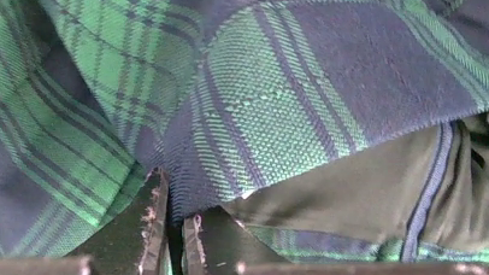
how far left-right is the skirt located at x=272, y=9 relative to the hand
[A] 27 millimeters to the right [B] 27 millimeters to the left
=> [A] 27 millimeters to the right
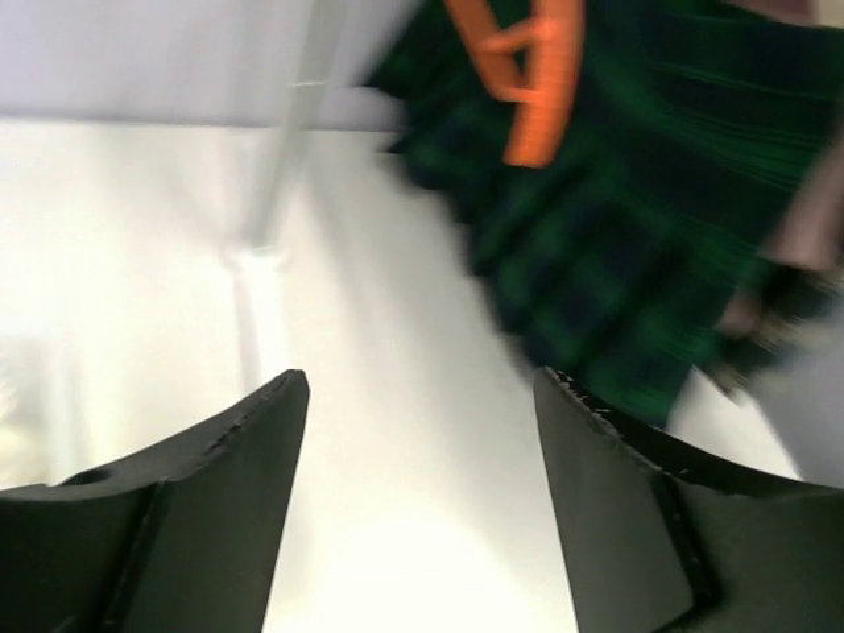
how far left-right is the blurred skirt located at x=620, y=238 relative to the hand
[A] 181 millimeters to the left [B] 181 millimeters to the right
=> [B] 181 millimeters to the right
